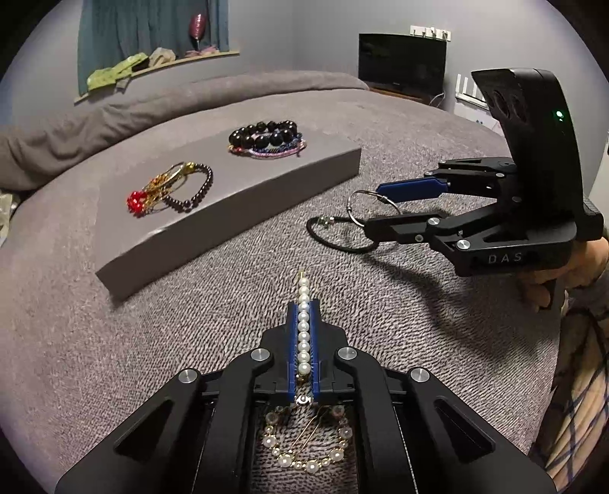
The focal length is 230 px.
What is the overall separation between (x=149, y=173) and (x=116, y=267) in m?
0.14

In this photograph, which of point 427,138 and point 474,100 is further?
point 474,100

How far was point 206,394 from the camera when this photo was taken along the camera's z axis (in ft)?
0.21

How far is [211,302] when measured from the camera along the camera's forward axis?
0.466 ft

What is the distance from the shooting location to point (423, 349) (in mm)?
115

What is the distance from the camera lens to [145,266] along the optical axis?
14.7 centimetres

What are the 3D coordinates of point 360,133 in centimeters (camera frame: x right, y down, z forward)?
(9.8, -20.6, 36.5)

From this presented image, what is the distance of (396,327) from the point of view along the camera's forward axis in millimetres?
127

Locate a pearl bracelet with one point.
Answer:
(303, 326)

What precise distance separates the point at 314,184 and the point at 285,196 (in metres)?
0.04

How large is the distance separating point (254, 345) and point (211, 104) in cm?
82.6

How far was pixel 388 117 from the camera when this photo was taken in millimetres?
481

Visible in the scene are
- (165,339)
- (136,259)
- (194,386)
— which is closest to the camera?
(194,386)

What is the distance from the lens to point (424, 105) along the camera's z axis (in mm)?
723

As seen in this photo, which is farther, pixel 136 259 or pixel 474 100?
pixel 474 100

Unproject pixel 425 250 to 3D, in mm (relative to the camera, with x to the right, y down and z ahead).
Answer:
(98, -1, 172)

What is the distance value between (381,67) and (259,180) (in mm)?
1854

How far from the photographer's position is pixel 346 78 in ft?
3.07
